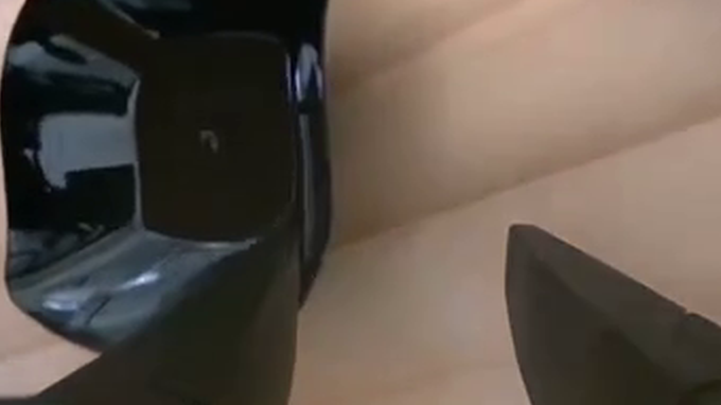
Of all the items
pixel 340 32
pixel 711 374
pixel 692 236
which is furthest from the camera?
pixel 340 32

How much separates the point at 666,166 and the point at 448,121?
0.037 metres

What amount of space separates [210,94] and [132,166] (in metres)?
0.025

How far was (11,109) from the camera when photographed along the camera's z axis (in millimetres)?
147

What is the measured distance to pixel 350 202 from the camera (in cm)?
13.6

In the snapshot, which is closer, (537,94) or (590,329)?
(590,329)

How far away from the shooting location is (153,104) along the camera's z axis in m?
0.142

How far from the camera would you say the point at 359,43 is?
0.426 ft

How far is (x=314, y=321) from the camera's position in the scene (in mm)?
146

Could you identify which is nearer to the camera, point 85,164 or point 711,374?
point 711,374

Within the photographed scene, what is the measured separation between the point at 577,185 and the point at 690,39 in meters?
0.028

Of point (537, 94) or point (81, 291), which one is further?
point (81, 291)

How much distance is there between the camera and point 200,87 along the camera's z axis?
137 millimetres

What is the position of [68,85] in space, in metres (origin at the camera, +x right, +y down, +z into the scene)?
(-0.063, -0.025, 0.145)

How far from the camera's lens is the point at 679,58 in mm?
103

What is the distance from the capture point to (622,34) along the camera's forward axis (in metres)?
0.107

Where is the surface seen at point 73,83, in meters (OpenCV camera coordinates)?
(-0.062, -0.026, 0.144)

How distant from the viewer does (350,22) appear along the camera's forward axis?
0.130m

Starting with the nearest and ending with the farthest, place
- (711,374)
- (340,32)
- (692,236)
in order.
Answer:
(711,374)
(692,236)
(340,32)

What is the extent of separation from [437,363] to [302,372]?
0.106 ft

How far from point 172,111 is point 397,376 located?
70 mm

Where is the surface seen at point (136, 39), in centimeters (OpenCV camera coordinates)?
(-4.6, -3.4, 13.8)
